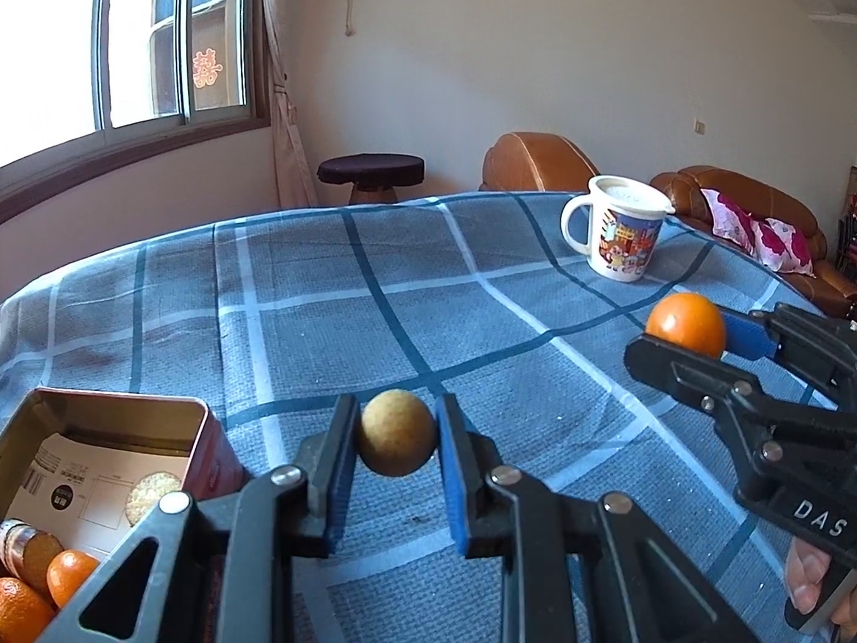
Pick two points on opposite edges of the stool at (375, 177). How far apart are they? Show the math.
Physical size ≈ 56.1 cm
Edges: (321, 180), (424, 176)
Size in pixels = sqrt((424 - 321)^2 + (180 - 176)^2) = 103 px
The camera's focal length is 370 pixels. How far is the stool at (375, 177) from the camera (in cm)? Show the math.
Depth = focal length * physical size / size in pixels = 370 * 56.1 / 103 = 201.5 cm
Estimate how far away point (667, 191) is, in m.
1.85
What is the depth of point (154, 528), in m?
0.06
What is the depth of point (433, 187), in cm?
240.7
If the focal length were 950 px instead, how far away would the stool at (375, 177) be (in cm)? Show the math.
Depth = focal length * physical size / size in pixels = 950 * 56.1 / 103 = 517.4 cm
